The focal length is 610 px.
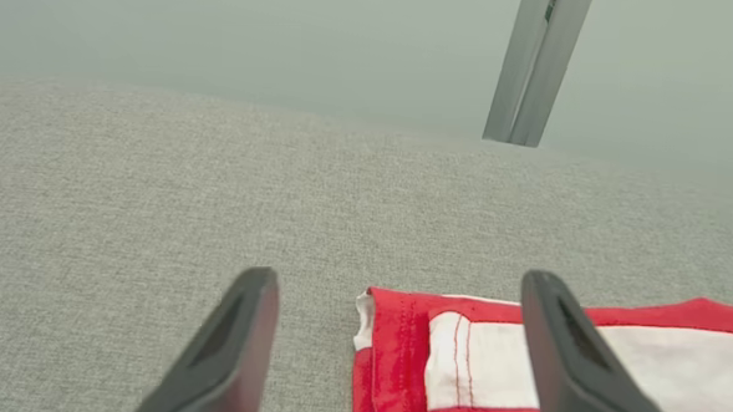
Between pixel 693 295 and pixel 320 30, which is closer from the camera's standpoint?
pixel 693 295

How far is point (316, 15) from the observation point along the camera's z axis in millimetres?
702

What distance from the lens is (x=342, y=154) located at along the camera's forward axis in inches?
15.13

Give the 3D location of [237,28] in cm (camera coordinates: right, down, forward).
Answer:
(-14.6, -20.2, 71.0)

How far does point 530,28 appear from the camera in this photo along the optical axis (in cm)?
70.5

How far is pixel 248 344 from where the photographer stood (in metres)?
0.09

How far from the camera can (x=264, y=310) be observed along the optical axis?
93 millimetres

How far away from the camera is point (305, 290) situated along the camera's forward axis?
26.5cm

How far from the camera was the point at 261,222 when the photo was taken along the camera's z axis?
0.993 feet

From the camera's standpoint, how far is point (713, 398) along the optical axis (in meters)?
0.21

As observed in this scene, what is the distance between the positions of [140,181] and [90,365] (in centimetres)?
12.7

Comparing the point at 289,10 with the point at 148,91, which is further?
the point at 289,10

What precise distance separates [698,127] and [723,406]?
0.65 meters

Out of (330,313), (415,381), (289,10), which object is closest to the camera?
(415,381)

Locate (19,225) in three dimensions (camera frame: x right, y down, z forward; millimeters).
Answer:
(-157, 9, 277)

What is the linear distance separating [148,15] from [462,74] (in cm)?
36.5

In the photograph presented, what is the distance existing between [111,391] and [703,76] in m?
0.75

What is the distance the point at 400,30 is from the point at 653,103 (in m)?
0.33

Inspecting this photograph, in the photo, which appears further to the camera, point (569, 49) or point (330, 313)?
point (569, 49)

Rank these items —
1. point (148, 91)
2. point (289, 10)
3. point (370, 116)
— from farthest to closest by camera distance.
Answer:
point (370, 116) > point (289, 10) > point (148, 91)

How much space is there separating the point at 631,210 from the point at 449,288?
16.7 cm

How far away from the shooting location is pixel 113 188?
0.31 metres

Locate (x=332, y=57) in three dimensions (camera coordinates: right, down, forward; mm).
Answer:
(-38, -173, 726)
